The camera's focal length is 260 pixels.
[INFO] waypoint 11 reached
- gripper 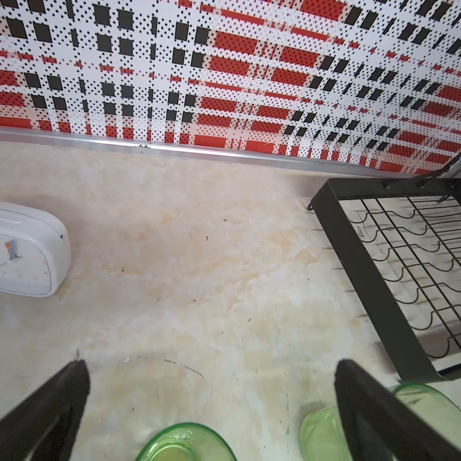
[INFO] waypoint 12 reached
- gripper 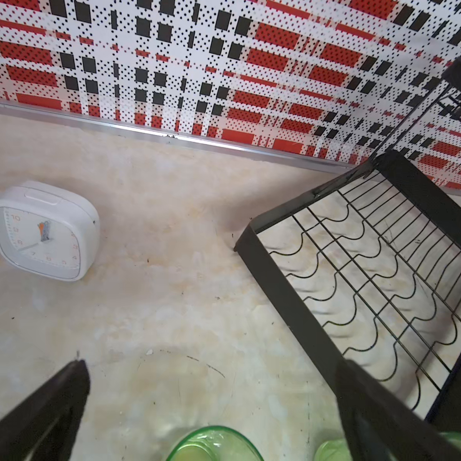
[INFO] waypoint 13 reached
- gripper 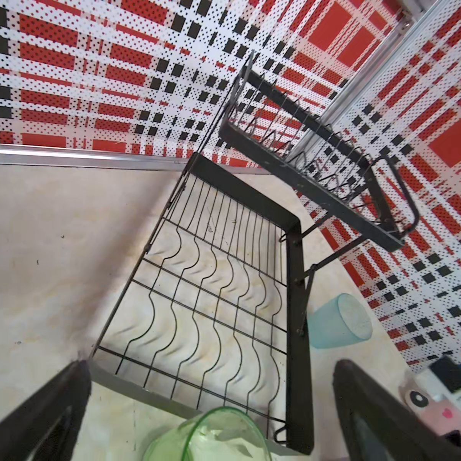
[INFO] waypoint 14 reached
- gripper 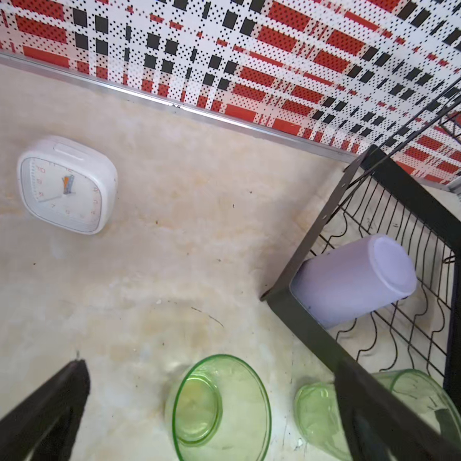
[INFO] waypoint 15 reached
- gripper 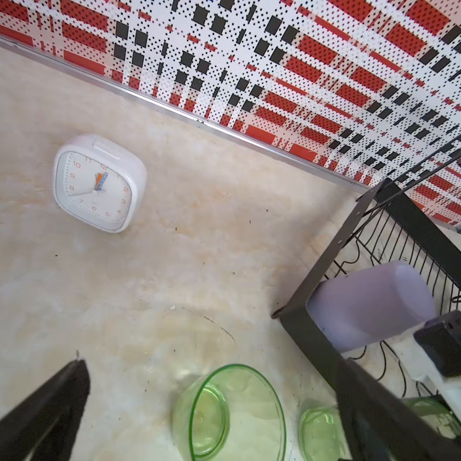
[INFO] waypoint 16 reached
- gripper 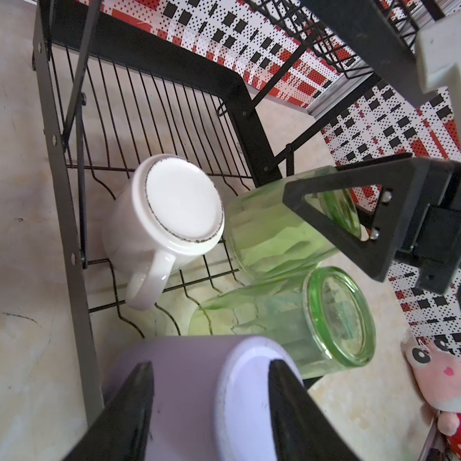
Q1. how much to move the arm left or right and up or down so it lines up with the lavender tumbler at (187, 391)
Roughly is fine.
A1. 10 millimetres to the left and 28 millimetres down to line up with the lavender tumbler at (187, 391).

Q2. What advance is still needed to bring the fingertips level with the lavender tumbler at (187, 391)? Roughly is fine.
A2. The lavender tumbler at (187, 391): 14 millimetres.

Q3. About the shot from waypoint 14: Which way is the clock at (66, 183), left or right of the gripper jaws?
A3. Left.

